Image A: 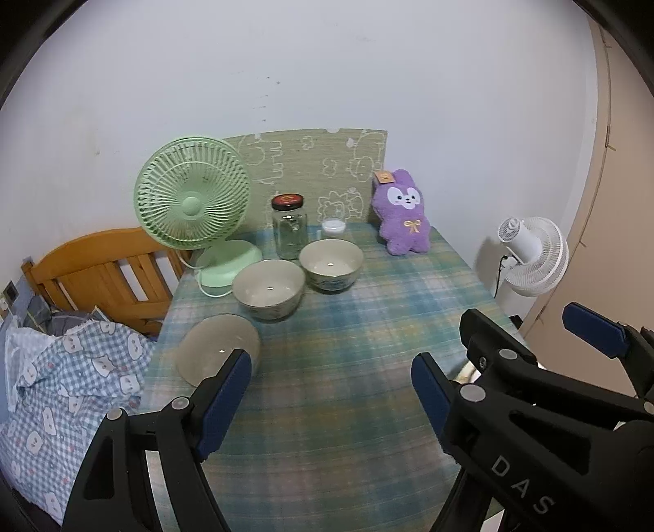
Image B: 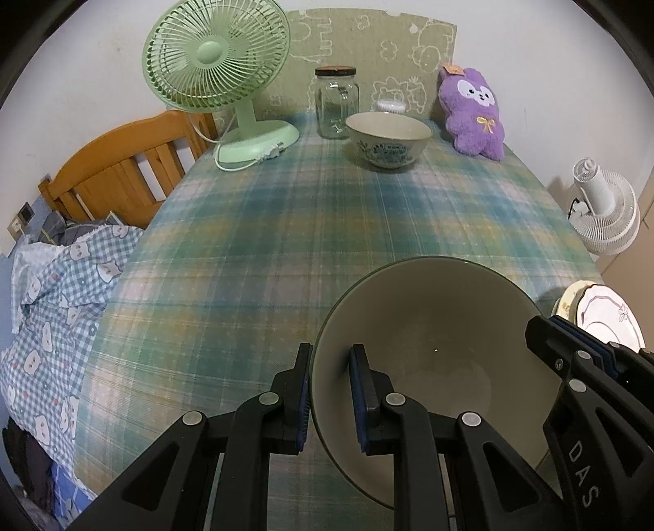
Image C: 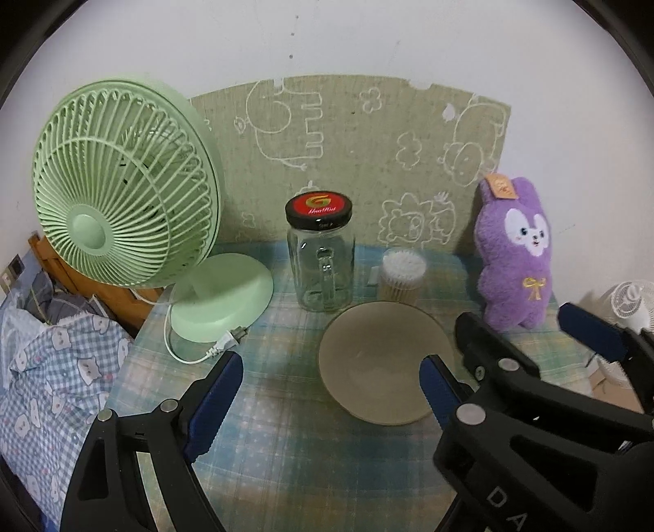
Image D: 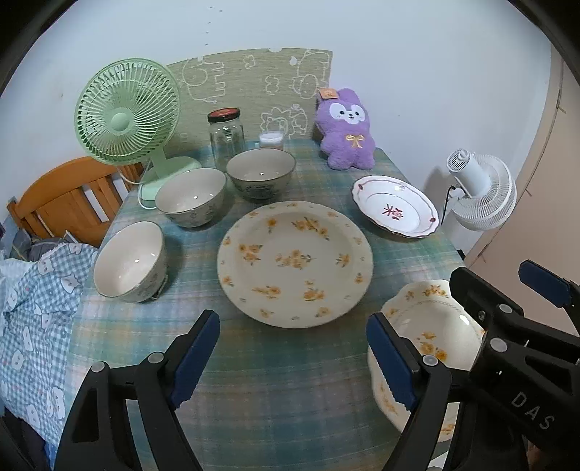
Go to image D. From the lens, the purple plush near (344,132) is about 439 mm away.
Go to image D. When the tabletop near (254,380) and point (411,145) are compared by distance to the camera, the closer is the tabletop near (254,380).
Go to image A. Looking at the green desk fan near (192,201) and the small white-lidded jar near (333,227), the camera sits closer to the green desk fan.
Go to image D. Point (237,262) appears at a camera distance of 289 mm.
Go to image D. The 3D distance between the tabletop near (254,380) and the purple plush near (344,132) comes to 496 mm.
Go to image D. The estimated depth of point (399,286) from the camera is 296 mm.
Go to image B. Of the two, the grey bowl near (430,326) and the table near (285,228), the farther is the table.
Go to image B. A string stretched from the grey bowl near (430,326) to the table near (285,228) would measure 193 mm.
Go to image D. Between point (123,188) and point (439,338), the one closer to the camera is point (439,338).
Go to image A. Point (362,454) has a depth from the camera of 266 mm.
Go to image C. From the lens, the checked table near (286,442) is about 212 mm away.
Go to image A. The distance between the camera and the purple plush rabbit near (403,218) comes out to 565 mm.
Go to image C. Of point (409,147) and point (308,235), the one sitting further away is point (409,147).
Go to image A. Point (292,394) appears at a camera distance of 335 mm.
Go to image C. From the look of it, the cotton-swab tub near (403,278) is 275 mm from the camera.
